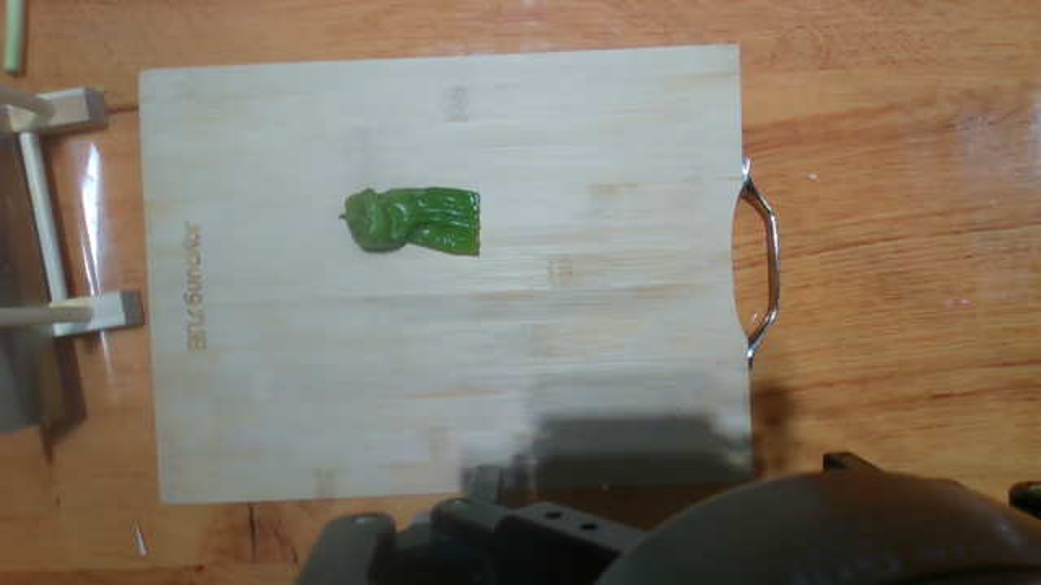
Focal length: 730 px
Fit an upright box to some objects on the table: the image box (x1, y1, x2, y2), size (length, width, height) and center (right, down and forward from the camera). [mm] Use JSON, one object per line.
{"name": "wooden cutting board", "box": [140, 46, 751, 502], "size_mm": [330, 244, 16], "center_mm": [-41, -9, 418]}

